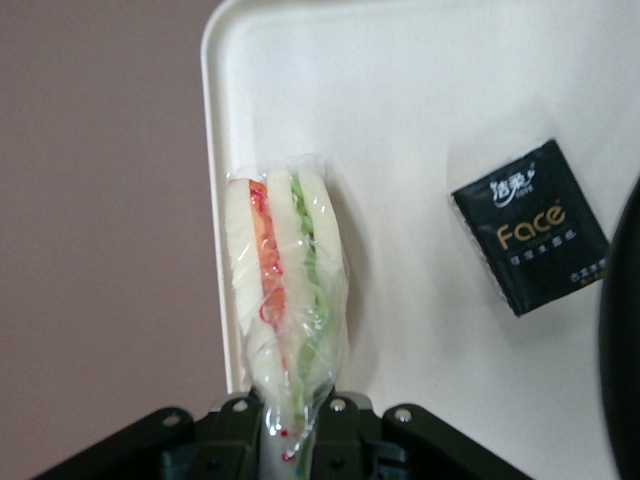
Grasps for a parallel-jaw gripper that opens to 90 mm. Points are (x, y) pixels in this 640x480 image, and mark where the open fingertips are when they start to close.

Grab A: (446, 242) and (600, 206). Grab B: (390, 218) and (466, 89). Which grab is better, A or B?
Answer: A

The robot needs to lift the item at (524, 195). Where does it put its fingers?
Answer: [[456, 261], [593, 192]]

